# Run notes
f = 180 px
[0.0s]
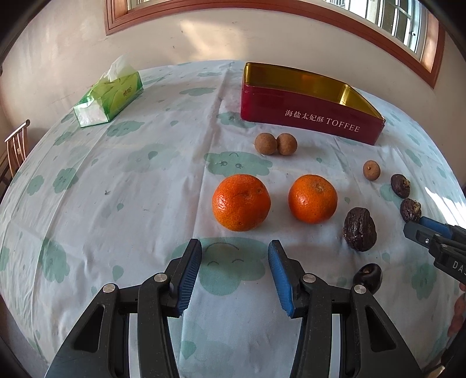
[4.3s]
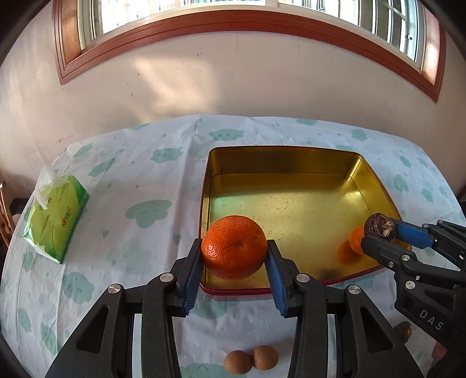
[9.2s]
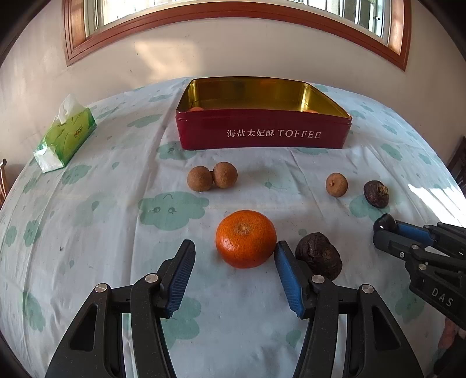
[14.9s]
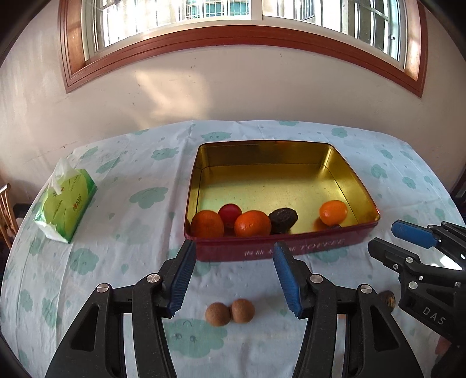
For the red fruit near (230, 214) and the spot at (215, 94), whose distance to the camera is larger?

the spot at (215, 94)

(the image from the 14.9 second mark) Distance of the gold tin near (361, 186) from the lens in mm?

roughly 207 mm

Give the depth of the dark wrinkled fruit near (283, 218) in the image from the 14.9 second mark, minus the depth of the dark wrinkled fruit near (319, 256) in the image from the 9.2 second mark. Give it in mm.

100 mm

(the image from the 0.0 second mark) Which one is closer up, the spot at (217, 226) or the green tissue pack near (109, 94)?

the spot at (217, 226)

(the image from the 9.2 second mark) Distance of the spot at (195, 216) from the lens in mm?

roughly 151 mm

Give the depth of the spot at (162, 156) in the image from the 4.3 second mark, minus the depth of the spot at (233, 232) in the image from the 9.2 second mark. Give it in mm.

187 mm

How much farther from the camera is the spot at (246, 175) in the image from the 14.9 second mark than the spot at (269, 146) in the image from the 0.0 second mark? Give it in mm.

122 mm

